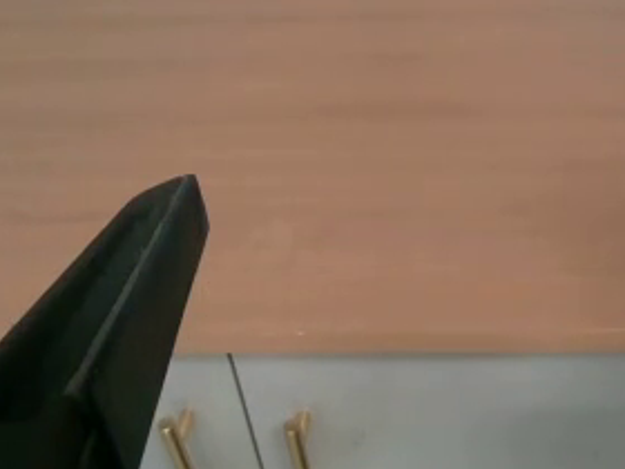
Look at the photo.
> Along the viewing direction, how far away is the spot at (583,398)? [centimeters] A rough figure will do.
44 centimeters.
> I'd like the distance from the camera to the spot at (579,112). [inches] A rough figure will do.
Around 23 inches.
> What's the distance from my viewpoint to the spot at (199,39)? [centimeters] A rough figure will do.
Approximately 77 centimeters.
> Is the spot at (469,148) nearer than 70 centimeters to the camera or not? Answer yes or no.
Yes
